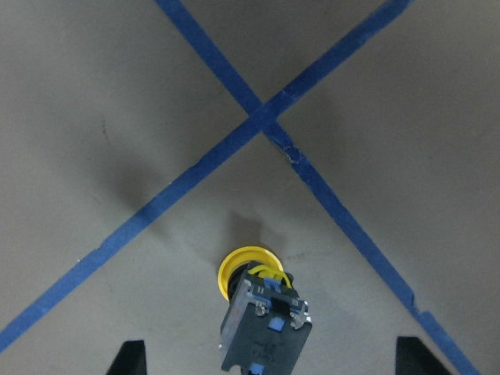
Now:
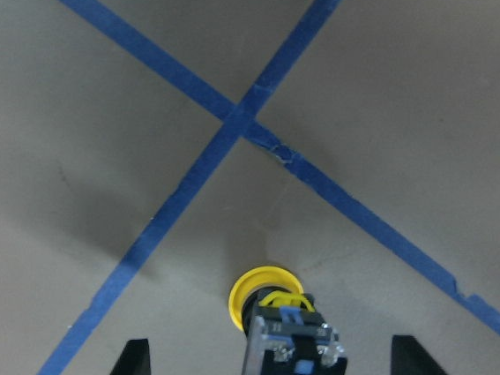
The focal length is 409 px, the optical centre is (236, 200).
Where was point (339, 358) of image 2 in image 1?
[306, 323]
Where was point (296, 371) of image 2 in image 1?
[270, 325]
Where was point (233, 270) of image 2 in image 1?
[228, 244]
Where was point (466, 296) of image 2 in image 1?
[421, 311]
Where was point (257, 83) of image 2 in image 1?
[284, 90]
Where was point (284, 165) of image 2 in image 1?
[291, 164]
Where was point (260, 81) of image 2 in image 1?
[288, 89]
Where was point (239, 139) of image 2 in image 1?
[259, 133]
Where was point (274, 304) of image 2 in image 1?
[260, 275]
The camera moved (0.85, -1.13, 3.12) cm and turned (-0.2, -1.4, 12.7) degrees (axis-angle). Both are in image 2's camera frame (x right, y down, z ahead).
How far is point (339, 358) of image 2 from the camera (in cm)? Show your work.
In image 1: (306, 323)
Lens distortion: small
Corrected for the turn = (306, 323) rotated by (0.2, 1.4, -12.7) degrees = (342, 303)
Shift in y = 303 - 358 = -55 px
Pixels from centre = 303 - 200 = 103 px
Depth = (focal length * move down - pixels from centre * move ahead) / shift = (409 * (-1.13) - 103 * 3.12) / (-55) = (-462.17 - 321.36) / (-55) = -783.53 / (-55) = 14.2 cm
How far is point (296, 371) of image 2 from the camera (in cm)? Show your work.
In image 1: (270, 325)
Lens distortion: small
Corrected for the turn = (270, 325) rotated by (0.2, 1.4, -12.7) degrees = (307, 312)
Shift in y = 312 - 371 = -59 px
Pixels from centre = 312 - 200 = 112 px
Depth = (focal length * move down - pixels from centre * move ahead) / shift = (409 * (-1.13) - 112 * 3.12) / (-59) = (-462.17 - 349.44) / (-59) = -811.61 / (-59) = 13.8 cm
